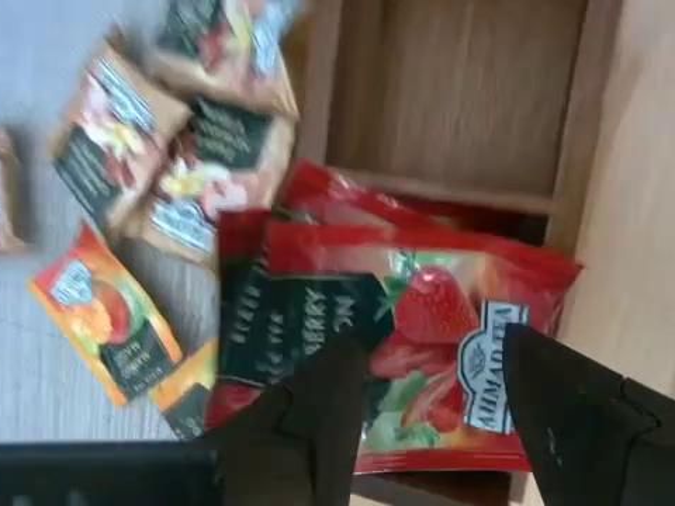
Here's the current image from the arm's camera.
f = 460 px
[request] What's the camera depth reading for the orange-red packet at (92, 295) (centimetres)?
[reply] The camera is 21 centimetres from the orange-red packet at (92, 295).
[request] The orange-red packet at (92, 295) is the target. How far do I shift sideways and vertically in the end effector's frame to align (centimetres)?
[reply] Aligning the claw with the orange-red packet at (92, 295) in the tool frame takes 15 centimetres left and 3 centimetres down.
